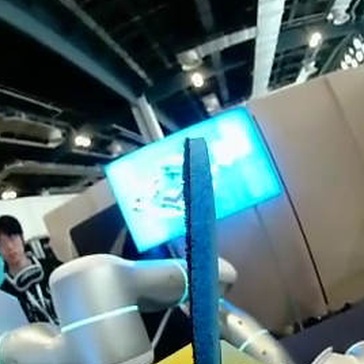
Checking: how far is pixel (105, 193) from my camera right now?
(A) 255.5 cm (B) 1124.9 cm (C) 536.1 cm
A
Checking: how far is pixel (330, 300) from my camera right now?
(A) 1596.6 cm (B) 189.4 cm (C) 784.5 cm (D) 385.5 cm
B
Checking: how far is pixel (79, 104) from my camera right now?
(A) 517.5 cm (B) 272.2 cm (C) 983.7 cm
A
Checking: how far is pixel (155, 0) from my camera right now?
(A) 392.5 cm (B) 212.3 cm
A
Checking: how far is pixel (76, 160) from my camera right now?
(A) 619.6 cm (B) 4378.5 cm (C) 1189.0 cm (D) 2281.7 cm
A
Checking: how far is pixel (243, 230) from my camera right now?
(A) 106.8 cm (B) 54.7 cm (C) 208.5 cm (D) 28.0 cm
C
